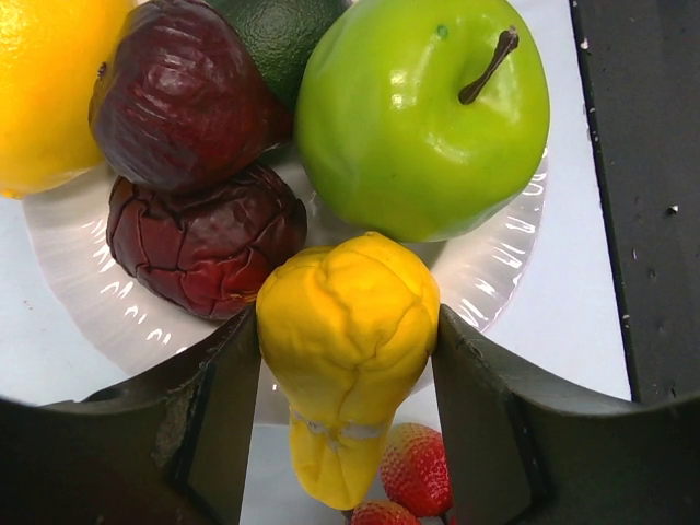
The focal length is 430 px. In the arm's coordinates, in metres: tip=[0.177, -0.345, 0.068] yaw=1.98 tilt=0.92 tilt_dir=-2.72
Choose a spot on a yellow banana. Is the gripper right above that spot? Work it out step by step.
Yellow banana: pixel (346, 328)
Spot straight below the gripper: (348, 316)
Error right in the image ≈ 0.001 m
Error up in the image ≈ 0.000 m
Image right, in the arm's axes = (cos(yaw), sin(yaw)) = (cos(1.98), sin(1.98)) = (-0.398, 0.917)
Image up, in the arm's axes = (-sin(yaw), cos(yaw)) = (-0.917, -0.398)
Move = error right × image right + error up × image up = 0.001 × (-0.398, 0.917) + 0.000 × (-0.917, -0.398) = (0.000, 0.001) m
New position = tip + move = (0.177, -0.345) + (0.000, 0.001) = (0.177, -0.344) m
Distance to move = √(0.000² + 0.001²) = 0.001 m
Lined up (within 0.02 m)? 0.001 < 0.02, so yes
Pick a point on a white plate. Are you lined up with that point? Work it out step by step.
White plate: pixel (492, 272)
Spot straight below the gripper: (348, 316)
Error right in the image ≈ 0.057 m
Error up in the image ≈ 0.015 m
Image right, in the arm's axes = (cos(yaw), sin(yaw)) = (cos(1.98), sin(1.98)) = (-0.398, 0.917)
Image up, in the arm's axes = (-sin(yaw), cos(yaw)) = (-0.917, -0.398)
Move = error right × image right + error up × image up = 0.057 × (-0.398, 0.917) + 0.015 × (-0.917, -0.398) = (-0.036, 0.046) m
New position = tip + move = (0.177, -0.345) + (-0.036, 0.046) = (0.141, -0.299) m
Distance to move = √((-0.036)² + 0.046²) = 0.058 m
Lined up (within 0.02 m)? 0.058 ≥ 0.02, so no
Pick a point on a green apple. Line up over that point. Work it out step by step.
Green apple: pixel (421, 114)
Spot straight below the gripper: (348, 316)
Error right in the image ≈ 0.021 m
Error up in the image ≈ 0.054 m
Image right, in the arm's axes = (cos(yaw), sin(yaw)) = (cos(1.98), sin(1.98)) = (-0.398, 0.917)
Image up, in the arm's axes = (-sin(yaw), cos(yaw)) = (-0.917, -0.398)
Move = error right × image right + error up × image up = 0.021 × (-0.398, 0.917) + 0.054 × (-0.917, -0.398) = (-0.058, -0.002) m
New position = tip + move = (0.177, -0.345) + (-0.058, -0.002) = (0.119, -0.347) m
Distance to move = √((-0.058)² + (-0.002)²) = 0.058 m
Lined up already (within 0.02 m)? 0.058 ≥ 0.02, so no
